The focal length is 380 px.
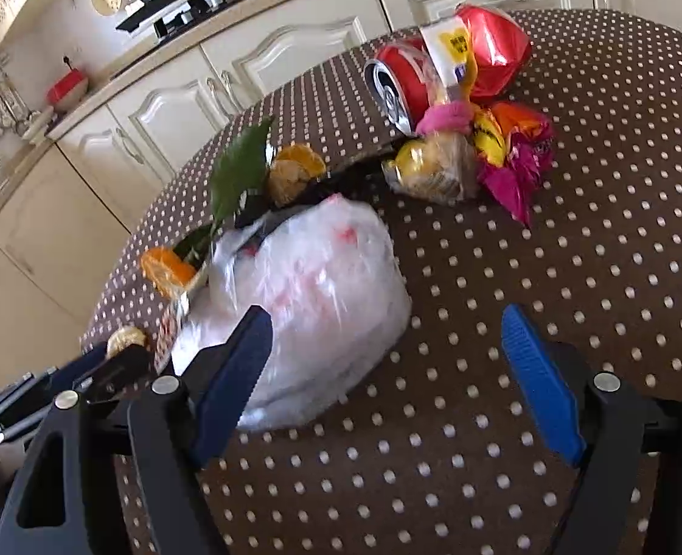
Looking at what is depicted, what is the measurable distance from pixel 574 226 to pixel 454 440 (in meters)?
0.102

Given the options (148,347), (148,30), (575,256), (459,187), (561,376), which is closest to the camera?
(561,376)

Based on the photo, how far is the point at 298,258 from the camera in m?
0.130

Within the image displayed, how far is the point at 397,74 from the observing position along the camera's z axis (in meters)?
0.181

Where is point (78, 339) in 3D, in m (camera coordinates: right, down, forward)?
(-0.949, 0.269, 1.105)

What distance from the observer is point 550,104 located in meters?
0.186

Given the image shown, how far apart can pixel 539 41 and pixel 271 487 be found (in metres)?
0.352

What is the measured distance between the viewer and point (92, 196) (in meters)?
1.187

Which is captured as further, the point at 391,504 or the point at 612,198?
the point at 612,198

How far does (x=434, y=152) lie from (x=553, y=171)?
0.066 metres

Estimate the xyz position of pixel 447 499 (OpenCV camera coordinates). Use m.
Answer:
(0.032, 0.075, 0.105)

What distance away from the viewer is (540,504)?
0.297ft

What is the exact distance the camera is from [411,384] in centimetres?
13.5

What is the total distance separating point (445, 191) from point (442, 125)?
3.0 centimetres

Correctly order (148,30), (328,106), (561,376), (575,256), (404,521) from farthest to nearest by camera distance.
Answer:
(148,30), (328,106), (575,256), (404,521), (561,376)

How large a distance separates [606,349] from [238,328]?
0.394 ft

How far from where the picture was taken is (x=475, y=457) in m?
0.110

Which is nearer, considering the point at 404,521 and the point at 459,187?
the point at 404,521

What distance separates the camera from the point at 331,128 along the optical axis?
26.8cm

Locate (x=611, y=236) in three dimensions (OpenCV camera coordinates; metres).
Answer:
(0.113, -0.013, 0.128)

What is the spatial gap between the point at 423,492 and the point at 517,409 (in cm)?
4.2

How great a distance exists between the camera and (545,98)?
7.51 inches

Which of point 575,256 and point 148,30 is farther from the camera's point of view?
point 148,30
